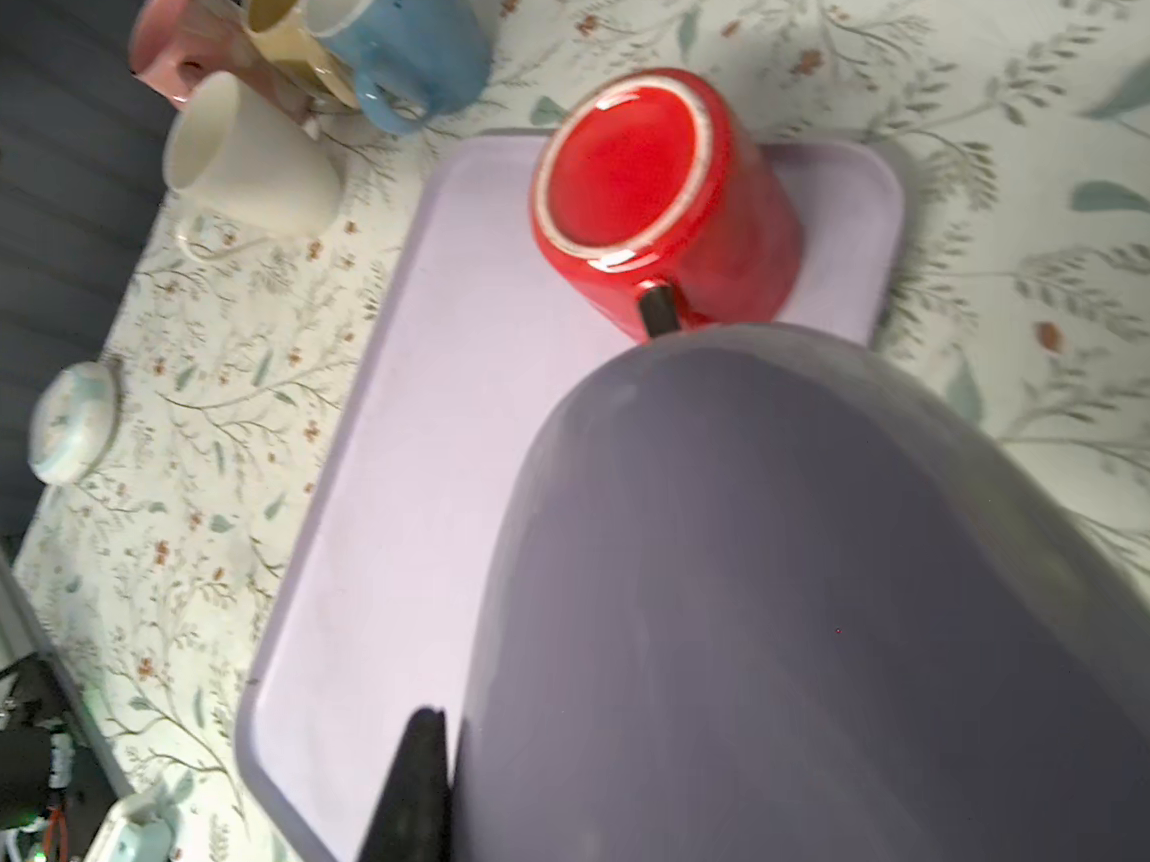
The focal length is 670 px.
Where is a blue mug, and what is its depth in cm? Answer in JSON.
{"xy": [384, 8], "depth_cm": 36.3}
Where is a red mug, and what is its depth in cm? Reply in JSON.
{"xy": [664, 216], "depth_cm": 22.9}
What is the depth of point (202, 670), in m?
0.45
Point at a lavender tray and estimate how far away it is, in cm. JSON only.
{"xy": [484, 345], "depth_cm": 37.6}
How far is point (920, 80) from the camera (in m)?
0.28
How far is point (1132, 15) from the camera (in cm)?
23.7
